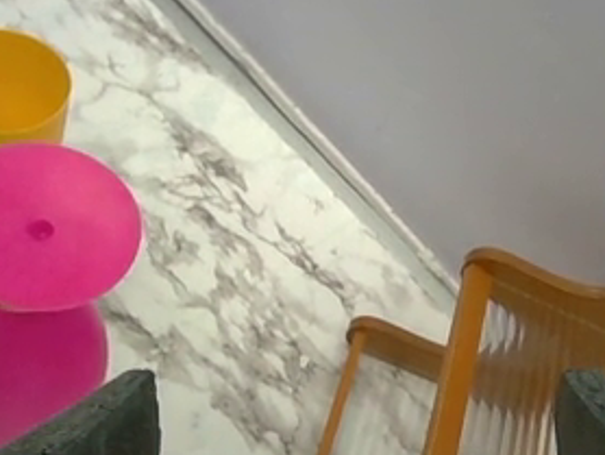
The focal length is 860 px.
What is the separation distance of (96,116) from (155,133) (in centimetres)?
5.1

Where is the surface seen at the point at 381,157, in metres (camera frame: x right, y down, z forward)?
(0.076, -0.065, 0.810)

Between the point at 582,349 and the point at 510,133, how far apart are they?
7.26 inches

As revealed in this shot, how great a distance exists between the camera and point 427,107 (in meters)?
0.742

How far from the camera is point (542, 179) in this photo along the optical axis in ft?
2.246

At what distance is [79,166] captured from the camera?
1.176 feet

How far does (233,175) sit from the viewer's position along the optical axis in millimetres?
784

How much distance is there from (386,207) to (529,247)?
154 mm

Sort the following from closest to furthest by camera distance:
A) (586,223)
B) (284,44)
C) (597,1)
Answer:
(597,1) < (586,223) < (284,44)

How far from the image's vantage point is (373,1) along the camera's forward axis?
0.734m

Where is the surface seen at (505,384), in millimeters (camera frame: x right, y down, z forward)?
(169, 130, 694)

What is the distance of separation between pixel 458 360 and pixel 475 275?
2.84 inches

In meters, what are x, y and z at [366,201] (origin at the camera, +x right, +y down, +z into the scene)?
(0.062, -0.024, 0.817)

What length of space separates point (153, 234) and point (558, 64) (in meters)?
0.350

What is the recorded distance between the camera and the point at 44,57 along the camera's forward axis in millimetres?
584

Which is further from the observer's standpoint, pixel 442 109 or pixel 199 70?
pixel 199 70

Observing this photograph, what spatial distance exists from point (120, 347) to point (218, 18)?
1.262 feet

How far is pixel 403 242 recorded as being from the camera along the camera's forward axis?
0.801 meters

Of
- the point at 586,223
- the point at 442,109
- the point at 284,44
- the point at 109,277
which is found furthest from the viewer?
the point at 284,44

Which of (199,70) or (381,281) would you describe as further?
(199,70)

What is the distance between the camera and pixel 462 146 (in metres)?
0.732

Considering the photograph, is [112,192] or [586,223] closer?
[112,192]

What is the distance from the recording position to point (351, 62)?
784mm
